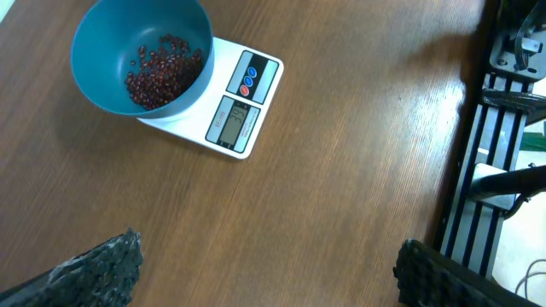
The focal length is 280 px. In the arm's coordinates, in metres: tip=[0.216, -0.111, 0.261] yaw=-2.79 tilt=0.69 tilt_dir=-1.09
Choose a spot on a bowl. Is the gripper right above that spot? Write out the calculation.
Bowl: at (124, 25)
Going straight down, the gripper lands at: (293, 227)
Offset right in the picture ≈ -0.220 m
Offset up in the picture ≈ 0.255 m
Picture right, in the arm's axes = (cos(yaw), sin(yaw)) = (cos(-2.79), sin(-2.79)) = (-0.939, -0.344)
Picture up, in the arm's axes = (-sin(yaw), cos(yaw)) = (0.344, -0.939)
Move = offset right * picture right + offset up * picture up = -0.220 * (-0.939, -0.344) + 0.255 * (0.344, -0.939) = (0.294, -0.164) m
Target = tip + move = (0.216, -0.111) + (0.294, -0.164) = (0.510, -0.275) m
Length of the move = sqrt(0.294^2 + (-0.164)^2) = 0.337 m
Lined up (within 0.02 m)? 0.337 >= 0.02, so no
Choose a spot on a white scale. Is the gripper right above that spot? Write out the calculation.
White scale: at (220, 122)
Going straight down, the gripper lands at: (293, 227)
Offset right in the picture ≈ -0.098 m
Offset up in the picture ≈ 0.136 m
Picture right, in the arm's axes = (cos(yaw), sin(yaw)) = (cos(-2.79), sin(-2.79)) = (-0.939, -0.344)
Picture up, in the arm's axes = (-sin(yaw), cos(yaw)) = (0.344, -0.939)
Move = offset right * picture right + offset up * picture up = -0.098 * (-0.939, -0.344) + 0.136 * (0.344, -0.939) = (0.139, -0.094) m
Target = tip + move = (0.216, -0.111) + (0.139, -0.094) = (0.355, -0.205) m
Length of the move = sqrt(0.139^2 + (-0.094)^2) = 0.168 m
Lined up (within 0.02 m)? 0.168 >= 0.02, so no
